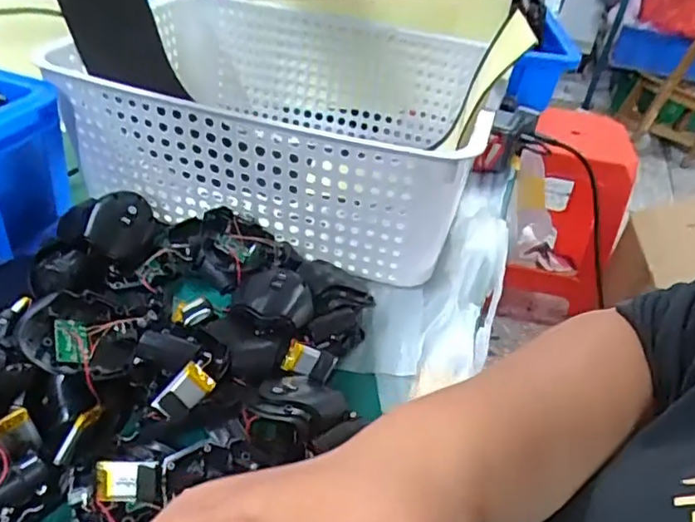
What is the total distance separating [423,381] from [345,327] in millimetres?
66

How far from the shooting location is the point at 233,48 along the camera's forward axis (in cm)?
65.1

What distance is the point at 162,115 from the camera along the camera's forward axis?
436 mm

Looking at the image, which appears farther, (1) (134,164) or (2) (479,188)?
(2) (479,188)

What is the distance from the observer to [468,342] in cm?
44.2

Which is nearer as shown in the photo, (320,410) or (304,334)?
(320,410)

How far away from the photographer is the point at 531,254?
6.369 feet

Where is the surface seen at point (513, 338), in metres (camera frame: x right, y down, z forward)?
(0.449, 0.212, 1.618)

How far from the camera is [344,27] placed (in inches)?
24.22

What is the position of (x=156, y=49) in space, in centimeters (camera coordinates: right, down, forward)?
(-18.6, -20.5, 59.1)

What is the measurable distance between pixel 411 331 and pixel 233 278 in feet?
0.445

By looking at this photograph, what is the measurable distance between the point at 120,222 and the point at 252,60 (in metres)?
0.293

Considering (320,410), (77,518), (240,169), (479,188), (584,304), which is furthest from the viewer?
(584,304)

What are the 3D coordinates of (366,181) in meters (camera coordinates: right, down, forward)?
(0.013, -0.054, 0.419)

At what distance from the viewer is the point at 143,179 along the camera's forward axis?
485 mm

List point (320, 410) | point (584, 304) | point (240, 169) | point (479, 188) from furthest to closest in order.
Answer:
point (584, 304) → point (479, 188) → point (240, 169) → point (320, 410)

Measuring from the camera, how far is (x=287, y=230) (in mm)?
470

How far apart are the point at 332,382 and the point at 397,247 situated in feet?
0.403

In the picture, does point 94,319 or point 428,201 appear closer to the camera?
point 94,319

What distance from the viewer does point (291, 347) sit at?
0.372m

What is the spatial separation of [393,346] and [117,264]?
21.0 centimetres

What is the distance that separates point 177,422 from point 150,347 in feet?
0.188

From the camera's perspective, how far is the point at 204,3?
0.636 m
